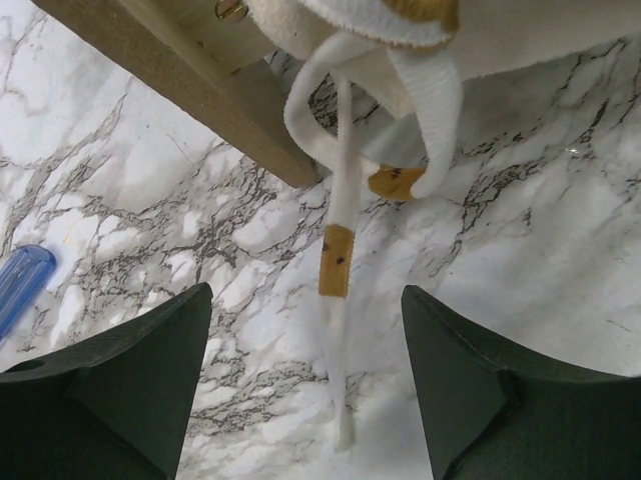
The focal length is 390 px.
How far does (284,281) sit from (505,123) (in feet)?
0.418

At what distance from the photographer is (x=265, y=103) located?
0.543 feet

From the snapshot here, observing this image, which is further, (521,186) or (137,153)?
(137,153)

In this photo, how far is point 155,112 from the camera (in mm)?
243

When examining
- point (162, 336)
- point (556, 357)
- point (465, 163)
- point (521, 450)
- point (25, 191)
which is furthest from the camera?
point (25, 191)

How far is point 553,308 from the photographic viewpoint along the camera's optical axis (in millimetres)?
160

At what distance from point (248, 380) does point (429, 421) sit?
0.360 feet

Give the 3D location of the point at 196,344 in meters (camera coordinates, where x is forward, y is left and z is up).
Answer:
(0.132, 0.043, -0.034)

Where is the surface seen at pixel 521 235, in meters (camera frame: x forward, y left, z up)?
(0.167, -0.085, 0.004)

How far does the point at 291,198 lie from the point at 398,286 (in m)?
0.071

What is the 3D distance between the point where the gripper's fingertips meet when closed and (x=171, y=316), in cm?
5.3

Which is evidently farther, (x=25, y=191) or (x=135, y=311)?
(x=25, y=191)

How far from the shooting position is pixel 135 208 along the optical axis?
0.777ft

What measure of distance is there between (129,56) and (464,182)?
5.52 inches

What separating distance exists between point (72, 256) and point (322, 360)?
0.177 m

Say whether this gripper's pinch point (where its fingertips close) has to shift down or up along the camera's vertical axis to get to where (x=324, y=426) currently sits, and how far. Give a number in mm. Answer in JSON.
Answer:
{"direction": "down", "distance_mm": 66}

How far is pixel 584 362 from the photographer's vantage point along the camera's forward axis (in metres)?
0.154

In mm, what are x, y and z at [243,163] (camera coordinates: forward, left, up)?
(217, 44, 45)

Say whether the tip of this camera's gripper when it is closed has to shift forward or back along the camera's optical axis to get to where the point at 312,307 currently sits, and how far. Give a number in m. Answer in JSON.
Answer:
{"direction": "forward", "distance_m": 0.044}

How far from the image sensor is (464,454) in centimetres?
8.5

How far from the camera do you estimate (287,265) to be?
0.200 metres

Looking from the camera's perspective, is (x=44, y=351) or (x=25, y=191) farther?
(x=25, y=191)

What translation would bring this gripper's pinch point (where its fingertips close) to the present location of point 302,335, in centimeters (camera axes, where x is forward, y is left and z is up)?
(4.3, 0.3, -2.6)

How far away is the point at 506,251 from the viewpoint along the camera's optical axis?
0.553ft

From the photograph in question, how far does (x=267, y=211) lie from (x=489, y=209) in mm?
108

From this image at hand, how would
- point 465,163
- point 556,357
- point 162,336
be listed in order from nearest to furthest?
1. point 162,336
2. point 556,357
3. point 465,163

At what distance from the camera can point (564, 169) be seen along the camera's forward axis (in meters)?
0.166
